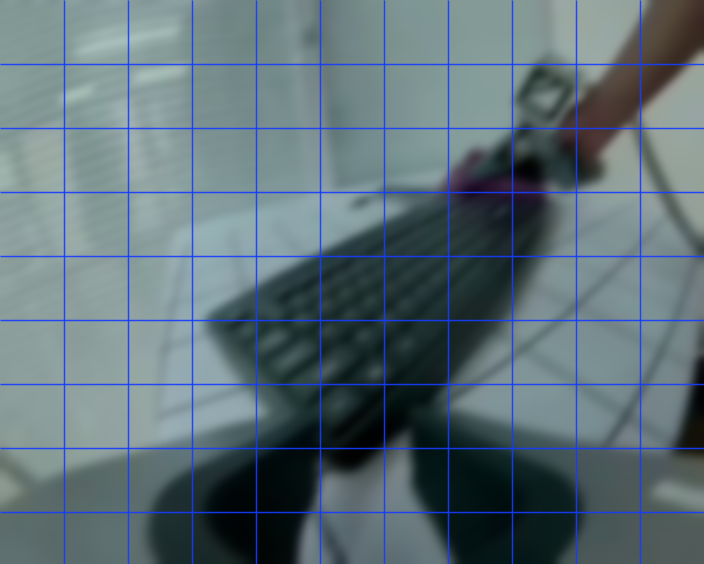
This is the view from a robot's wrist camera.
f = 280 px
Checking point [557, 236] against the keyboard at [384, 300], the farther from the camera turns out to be point [557, 236].
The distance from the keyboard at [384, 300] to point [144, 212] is 51.2 cm.
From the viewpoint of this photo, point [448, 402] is 13.4 cm away.
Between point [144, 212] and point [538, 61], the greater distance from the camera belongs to point [144, 212].
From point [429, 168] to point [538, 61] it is 52.1 cm.
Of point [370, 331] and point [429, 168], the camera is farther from point [429, 168].
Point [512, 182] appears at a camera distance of 36.4 cm.
